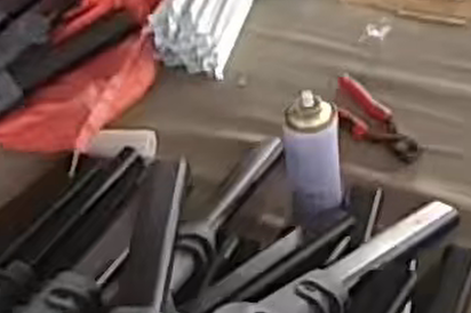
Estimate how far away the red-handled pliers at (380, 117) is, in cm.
118.8
